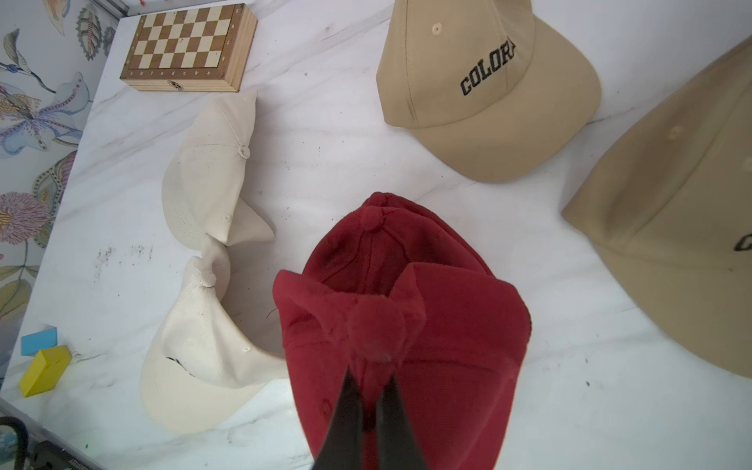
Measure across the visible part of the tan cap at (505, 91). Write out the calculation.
Real size: about 21.4 cm
Endpoints: (378, 91), (600, 91)
Apparent size = 600 - 378 = 222 px
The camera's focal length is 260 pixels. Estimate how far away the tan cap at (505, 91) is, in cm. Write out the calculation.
Distance = focal length * real size / apparent size = 260 * 21.4 / 222 = 25.1 cm
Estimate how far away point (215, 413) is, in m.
0.327
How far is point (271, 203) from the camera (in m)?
0.355
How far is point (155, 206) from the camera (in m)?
0.422
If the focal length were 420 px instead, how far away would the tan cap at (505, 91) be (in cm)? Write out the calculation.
Distance = focal length * real size / apparent size = 420 * 21.4 / 222 = 40.5 cm
